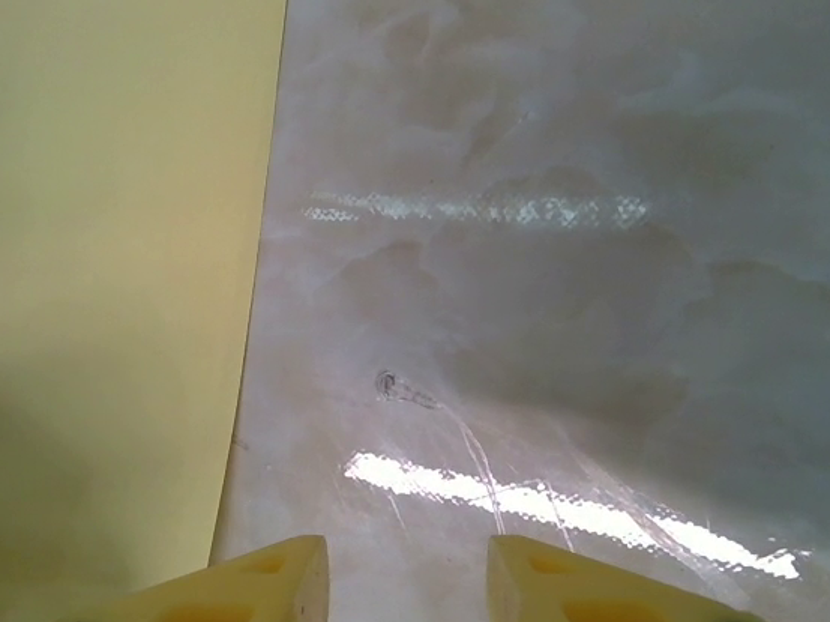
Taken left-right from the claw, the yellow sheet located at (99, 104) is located 7.1 centimeters left.
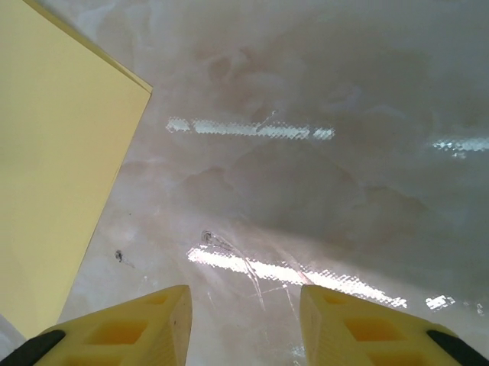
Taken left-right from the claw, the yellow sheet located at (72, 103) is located 8.0 centimeters left.
